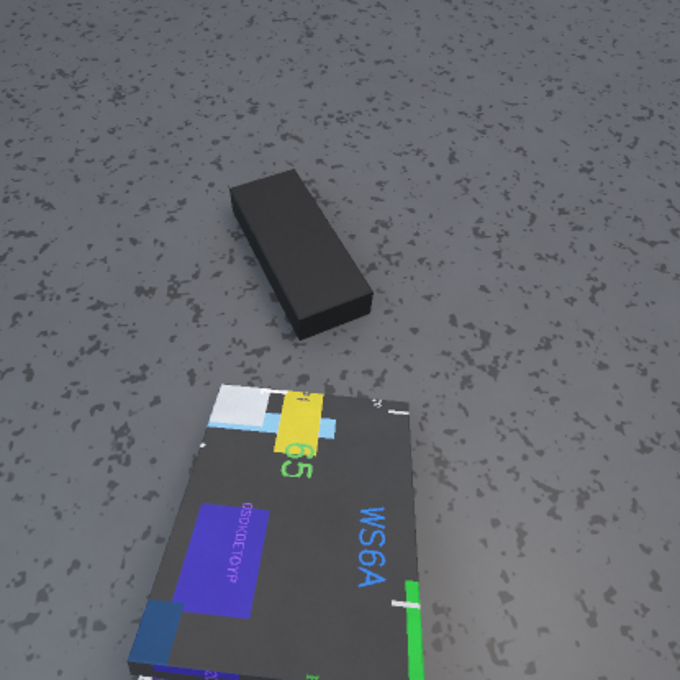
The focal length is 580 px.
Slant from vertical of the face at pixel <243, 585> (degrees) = 69
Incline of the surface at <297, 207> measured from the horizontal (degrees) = 0
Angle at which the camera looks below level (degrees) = 59
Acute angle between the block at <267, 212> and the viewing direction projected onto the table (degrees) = 30
